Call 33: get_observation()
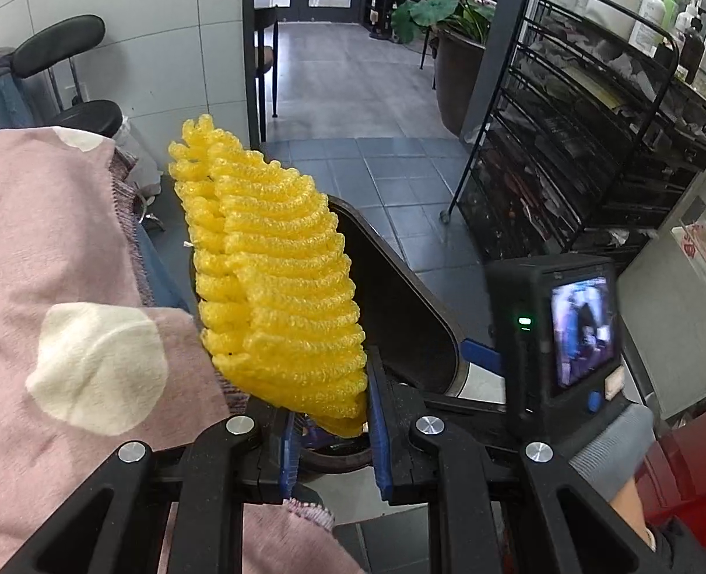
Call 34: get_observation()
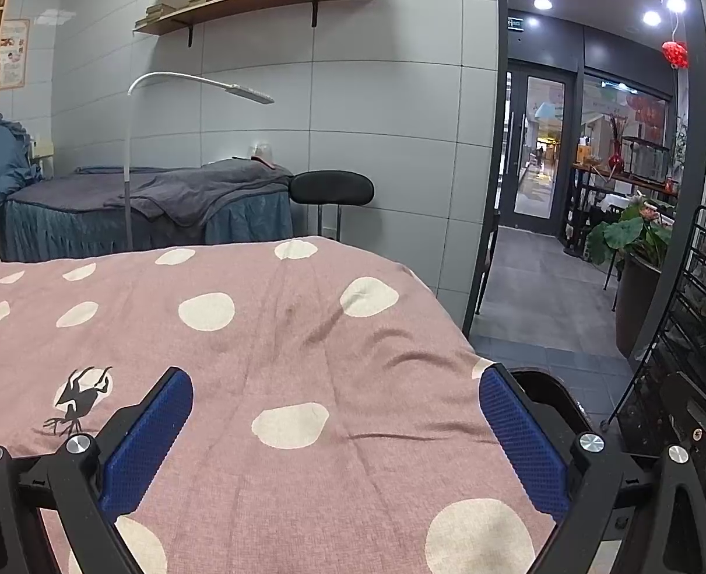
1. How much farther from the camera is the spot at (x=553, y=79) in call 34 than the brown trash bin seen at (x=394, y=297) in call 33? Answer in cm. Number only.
288.6
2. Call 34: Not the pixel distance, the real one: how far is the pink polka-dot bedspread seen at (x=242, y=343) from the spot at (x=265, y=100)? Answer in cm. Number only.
100.2
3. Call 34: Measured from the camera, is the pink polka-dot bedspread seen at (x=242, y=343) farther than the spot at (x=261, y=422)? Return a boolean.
True
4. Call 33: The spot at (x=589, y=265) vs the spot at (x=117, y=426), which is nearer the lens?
spot at (x=117, y=426)
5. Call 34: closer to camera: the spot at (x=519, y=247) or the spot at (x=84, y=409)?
spot at (x=84, y=409)
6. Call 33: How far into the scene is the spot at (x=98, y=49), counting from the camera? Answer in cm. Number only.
72.9
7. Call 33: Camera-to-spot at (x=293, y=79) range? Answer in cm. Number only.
218.8
